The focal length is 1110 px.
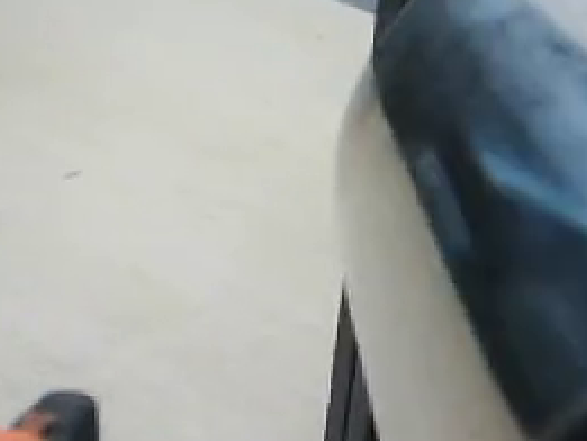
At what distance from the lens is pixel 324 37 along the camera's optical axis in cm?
62.2

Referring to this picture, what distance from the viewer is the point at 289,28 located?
0.626m

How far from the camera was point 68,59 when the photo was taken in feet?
1.919

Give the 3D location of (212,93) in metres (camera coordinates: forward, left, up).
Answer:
(0.567, 0.041, 0.065)

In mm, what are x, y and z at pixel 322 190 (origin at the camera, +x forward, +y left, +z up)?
(505, -13, 14)

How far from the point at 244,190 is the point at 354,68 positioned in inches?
5.01

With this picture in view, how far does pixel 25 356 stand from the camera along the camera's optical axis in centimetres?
41.2

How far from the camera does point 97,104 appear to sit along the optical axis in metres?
0.551

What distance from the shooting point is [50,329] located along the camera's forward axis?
42.4 cm

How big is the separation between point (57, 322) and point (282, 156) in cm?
14.6

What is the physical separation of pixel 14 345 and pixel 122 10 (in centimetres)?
27.2

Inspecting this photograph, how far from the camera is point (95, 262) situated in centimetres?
45.6

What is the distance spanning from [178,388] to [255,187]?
0.414ft

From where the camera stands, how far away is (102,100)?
1.820 feet

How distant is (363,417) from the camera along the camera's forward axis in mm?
271

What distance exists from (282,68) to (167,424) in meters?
0.253

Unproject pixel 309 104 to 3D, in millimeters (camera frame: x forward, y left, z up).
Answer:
(562, -8, 59)
